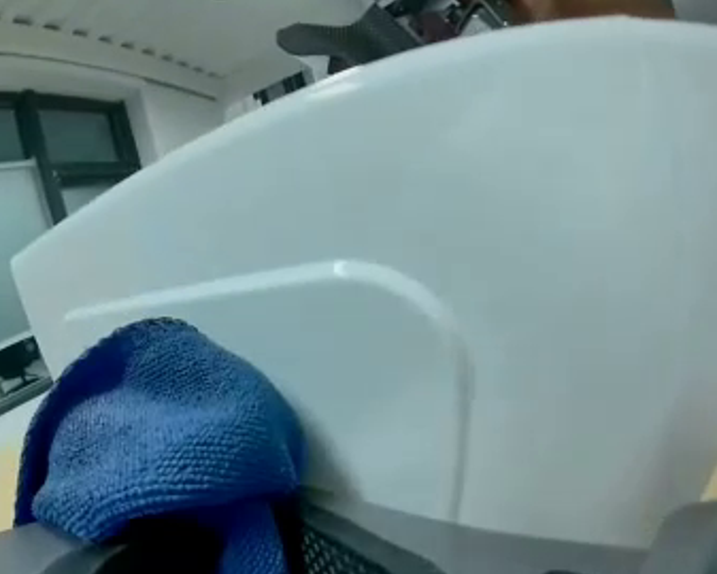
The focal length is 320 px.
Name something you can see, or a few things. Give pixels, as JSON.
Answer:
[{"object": "white wall", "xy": [509, 258]}, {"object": "cloth", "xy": [158, 428]}]

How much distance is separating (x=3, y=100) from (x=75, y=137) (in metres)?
0.69

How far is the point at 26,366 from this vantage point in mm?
1326

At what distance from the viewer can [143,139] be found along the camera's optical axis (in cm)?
234.7

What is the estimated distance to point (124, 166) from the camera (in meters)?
2.29

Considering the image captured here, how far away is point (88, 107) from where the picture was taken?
6.583 ft

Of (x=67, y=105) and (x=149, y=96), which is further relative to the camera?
(x=149, y=96)

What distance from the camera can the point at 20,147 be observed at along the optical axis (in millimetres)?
1441

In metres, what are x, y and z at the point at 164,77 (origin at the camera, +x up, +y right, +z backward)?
(2.096, -1.636, -2.449)

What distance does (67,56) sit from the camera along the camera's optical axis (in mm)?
1464

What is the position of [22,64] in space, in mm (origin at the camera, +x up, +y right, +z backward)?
(1666, -2008, -1177)

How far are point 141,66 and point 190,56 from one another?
22.66 inches

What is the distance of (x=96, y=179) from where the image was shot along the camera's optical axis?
2.05 meters

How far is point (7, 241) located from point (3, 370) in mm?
913

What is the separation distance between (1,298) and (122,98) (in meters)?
2.15

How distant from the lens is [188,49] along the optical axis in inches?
96.97
